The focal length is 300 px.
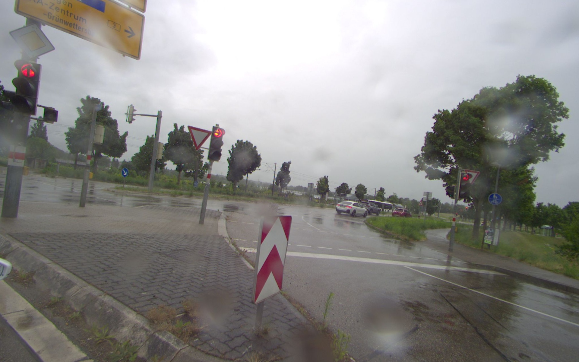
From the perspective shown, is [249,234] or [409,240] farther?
[409,240]

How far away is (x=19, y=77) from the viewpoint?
261 inches

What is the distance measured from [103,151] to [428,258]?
3839 cm

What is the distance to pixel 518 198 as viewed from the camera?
100ft

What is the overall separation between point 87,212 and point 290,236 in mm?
6645

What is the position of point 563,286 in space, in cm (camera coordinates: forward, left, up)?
(854, -782, -269)

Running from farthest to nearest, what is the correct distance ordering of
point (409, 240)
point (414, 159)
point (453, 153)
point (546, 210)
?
point (546, 210) > point (414, 159) > point (453, 153) > point (409, 240)

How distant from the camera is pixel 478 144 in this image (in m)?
17.1

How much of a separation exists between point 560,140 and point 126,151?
141ft

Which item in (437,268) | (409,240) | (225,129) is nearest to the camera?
(437,268)

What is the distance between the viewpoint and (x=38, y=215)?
296 inches

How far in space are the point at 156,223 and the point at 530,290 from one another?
34.4ft

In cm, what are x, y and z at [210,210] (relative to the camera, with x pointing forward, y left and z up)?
(1423, 384, -99)

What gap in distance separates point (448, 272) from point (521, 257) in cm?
717

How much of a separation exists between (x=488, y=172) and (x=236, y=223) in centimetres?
1558

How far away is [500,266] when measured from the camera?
10.5 m

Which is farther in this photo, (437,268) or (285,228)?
(285,228)

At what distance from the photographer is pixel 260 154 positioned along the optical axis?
5105cm

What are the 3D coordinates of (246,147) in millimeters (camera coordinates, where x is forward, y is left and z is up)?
(50013, 7487, 6747)

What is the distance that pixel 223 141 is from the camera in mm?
10217

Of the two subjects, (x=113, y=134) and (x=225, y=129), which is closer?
(x=225, y=129)

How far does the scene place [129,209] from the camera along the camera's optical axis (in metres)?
11.5

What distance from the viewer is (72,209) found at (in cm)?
938
